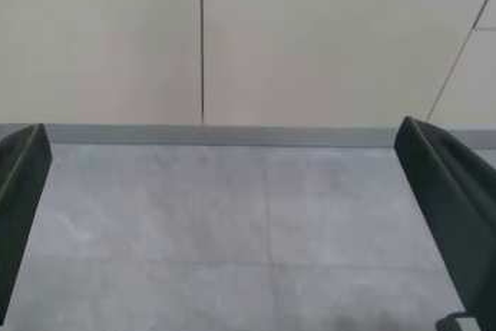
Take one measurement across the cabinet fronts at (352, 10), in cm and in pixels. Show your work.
True size ≈ 42.2 cm
Edge pixels: (204, 10), (478, 10)
Size in the image = 478 - 204 = 274 px
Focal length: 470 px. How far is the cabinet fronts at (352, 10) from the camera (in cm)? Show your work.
Depth = focal length * true size / size in the image = 470 * 42.2 / 274 = 72.4 cm
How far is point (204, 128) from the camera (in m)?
1.023
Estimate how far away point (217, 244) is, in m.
0.894
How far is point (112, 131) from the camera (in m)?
1.035
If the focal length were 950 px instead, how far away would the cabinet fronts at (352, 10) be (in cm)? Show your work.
Depth = focal length * true size / size in the image = 950 * 42.2 / 274 = 146.3 cm
